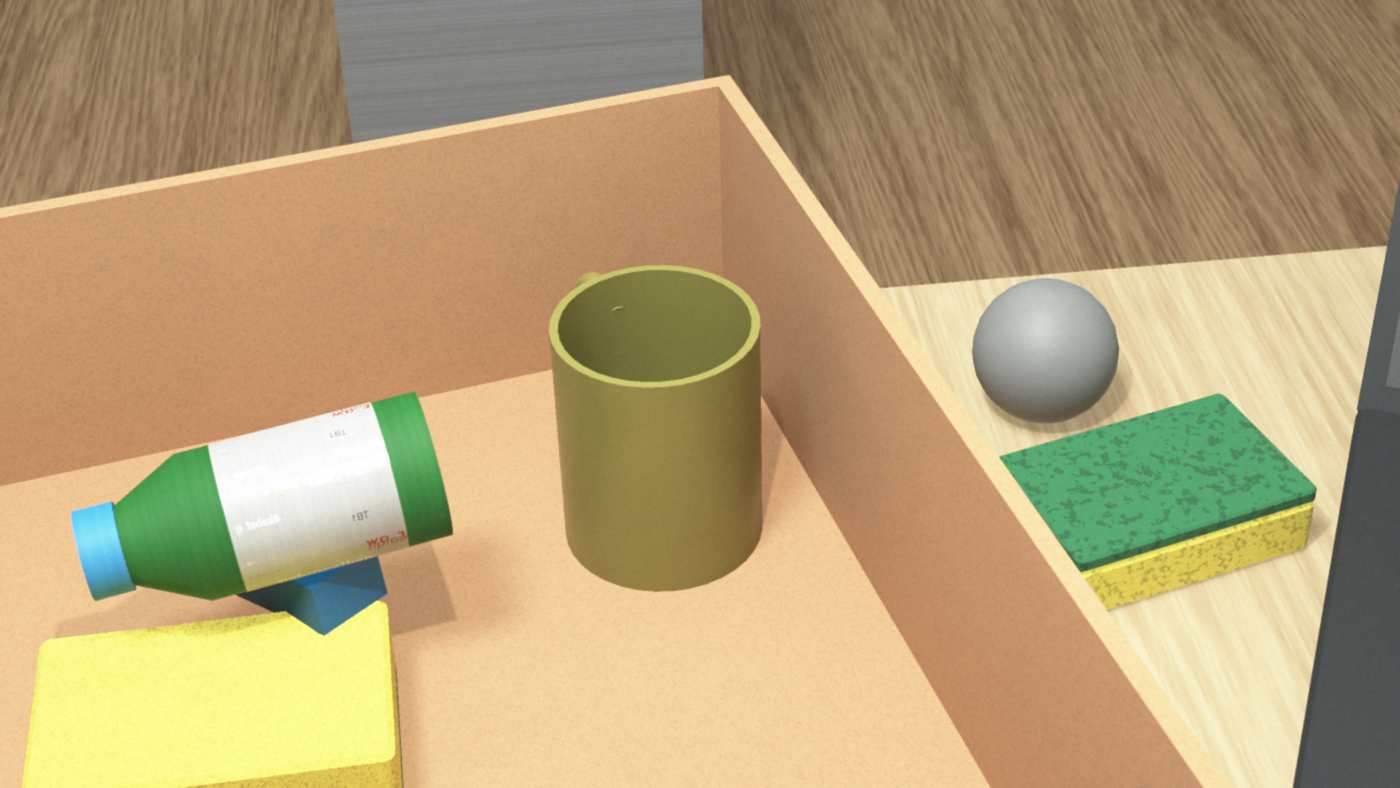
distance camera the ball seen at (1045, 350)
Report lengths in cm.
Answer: 82.9 cm
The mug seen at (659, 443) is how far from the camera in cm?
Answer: 74.8 cm
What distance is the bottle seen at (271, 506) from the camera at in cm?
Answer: 69.3 cm
